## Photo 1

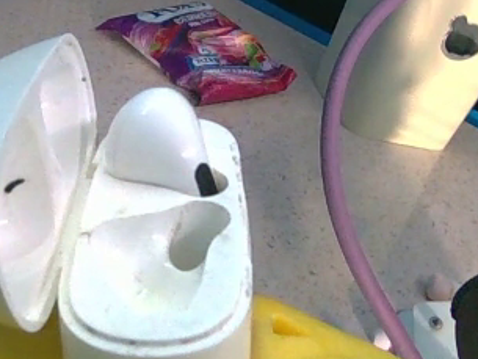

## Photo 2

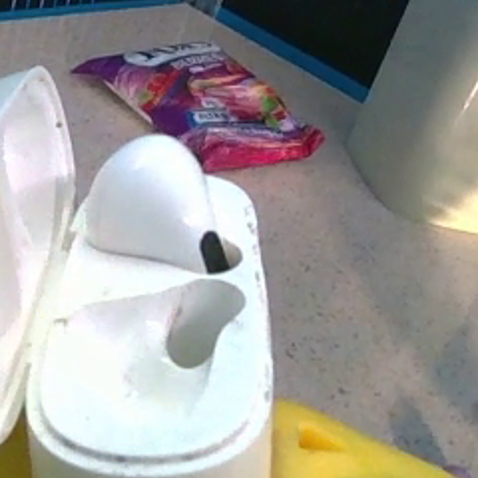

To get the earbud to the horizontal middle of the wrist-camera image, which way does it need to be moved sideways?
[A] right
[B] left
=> [A] right
